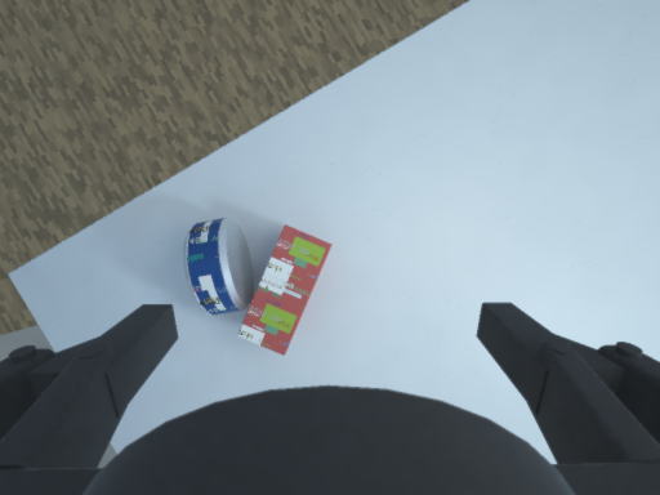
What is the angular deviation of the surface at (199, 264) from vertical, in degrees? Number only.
84
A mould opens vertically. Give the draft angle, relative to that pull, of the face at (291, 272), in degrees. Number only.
90
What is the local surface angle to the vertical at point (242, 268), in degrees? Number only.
0
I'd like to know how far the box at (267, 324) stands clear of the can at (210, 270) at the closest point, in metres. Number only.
0.004
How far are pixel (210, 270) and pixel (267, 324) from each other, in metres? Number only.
0.066
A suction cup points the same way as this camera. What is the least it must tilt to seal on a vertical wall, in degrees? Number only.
89
